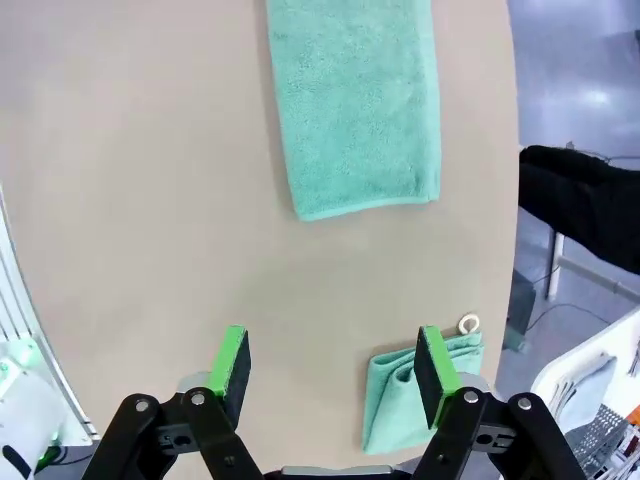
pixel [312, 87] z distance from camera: 32 centimetres
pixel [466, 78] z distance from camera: 36 centimetres
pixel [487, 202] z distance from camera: 41 centimetres
